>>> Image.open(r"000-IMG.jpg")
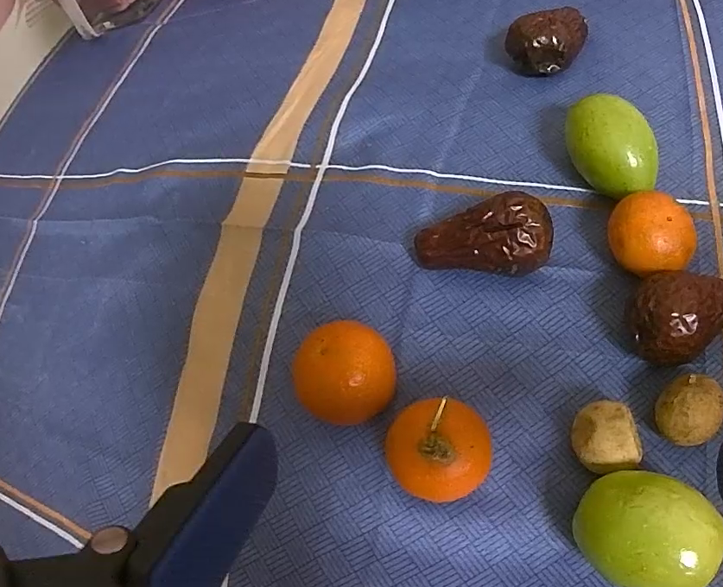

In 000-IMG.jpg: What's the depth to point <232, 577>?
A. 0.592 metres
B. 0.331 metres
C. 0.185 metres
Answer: C.
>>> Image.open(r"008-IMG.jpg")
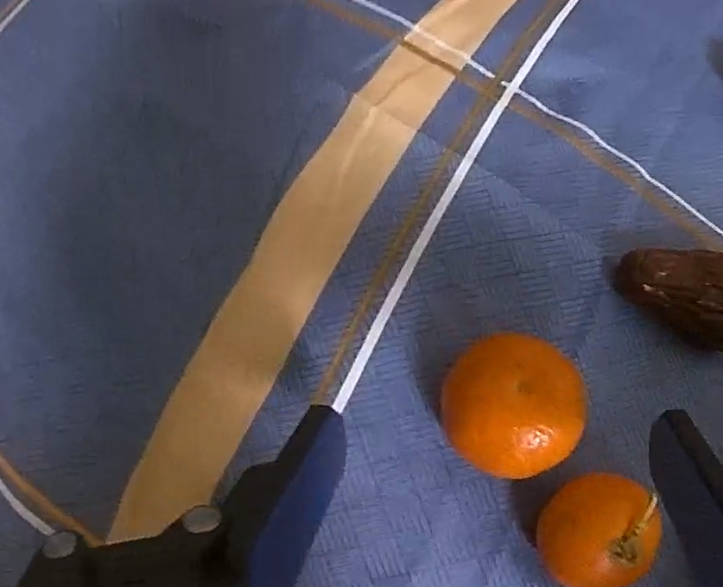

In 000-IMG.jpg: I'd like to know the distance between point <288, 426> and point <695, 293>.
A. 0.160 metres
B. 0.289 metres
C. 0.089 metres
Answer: A.
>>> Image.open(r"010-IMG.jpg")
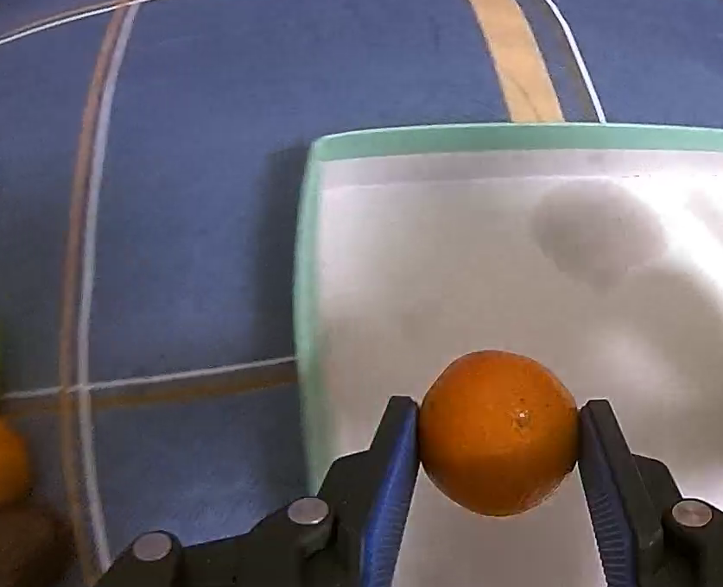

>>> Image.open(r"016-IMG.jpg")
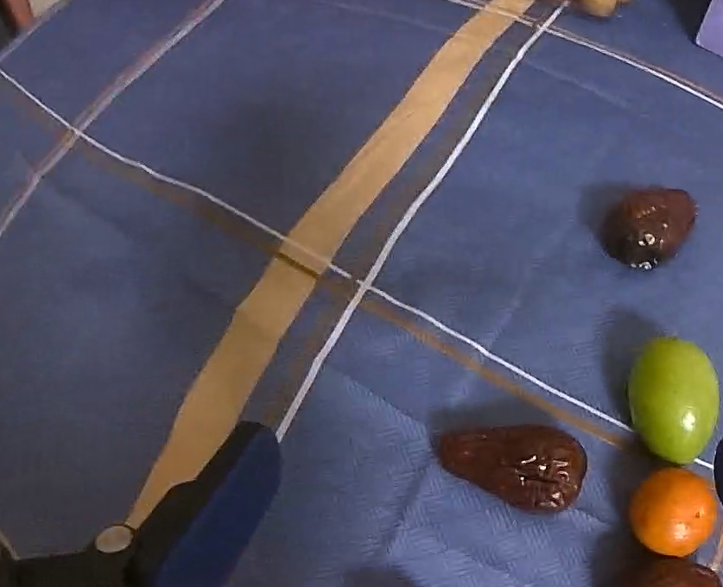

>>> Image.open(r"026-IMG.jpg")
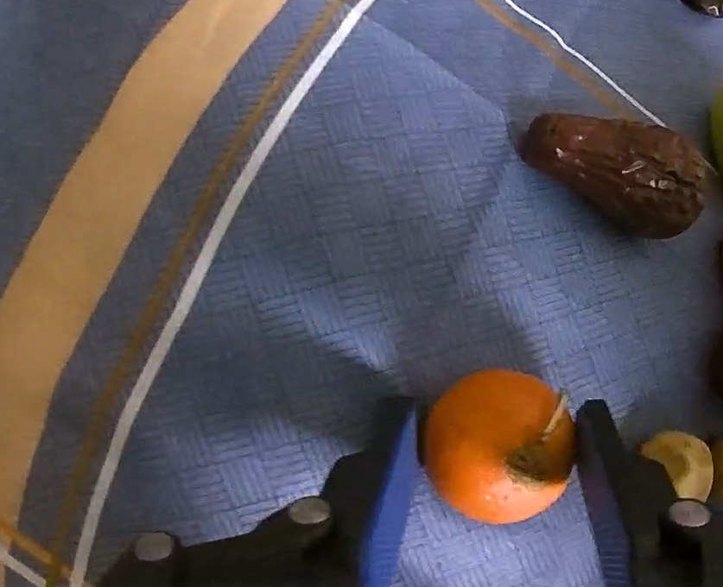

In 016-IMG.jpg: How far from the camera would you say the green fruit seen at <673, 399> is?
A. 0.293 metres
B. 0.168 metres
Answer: B.
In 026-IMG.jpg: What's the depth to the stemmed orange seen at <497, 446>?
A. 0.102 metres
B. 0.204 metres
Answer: A.
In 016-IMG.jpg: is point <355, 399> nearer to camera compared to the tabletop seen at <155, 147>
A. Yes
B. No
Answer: A.
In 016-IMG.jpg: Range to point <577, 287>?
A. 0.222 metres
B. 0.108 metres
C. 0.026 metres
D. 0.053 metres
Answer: A.
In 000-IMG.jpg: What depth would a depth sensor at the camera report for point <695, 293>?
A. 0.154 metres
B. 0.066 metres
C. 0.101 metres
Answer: A.
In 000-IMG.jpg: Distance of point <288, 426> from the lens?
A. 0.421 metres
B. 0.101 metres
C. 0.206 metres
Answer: C.
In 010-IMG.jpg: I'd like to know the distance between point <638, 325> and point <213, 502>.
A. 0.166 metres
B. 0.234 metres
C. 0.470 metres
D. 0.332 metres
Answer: A.
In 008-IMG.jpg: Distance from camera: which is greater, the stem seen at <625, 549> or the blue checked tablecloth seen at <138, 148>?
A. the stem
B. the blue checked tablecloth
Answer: B.
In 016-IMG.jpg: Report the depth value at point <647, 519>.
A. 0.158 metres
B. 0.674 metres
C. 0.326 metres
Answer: A.
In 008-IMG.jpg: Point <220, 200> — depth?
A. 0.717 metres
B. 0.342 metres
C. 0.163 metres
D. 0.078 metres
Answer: C.
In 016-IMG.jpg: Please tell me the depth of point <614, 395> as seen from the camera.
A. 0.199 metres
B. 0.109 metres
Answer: A.
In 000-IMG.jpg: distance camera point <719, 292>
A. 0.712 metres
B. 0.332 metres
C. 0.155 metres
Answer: C.
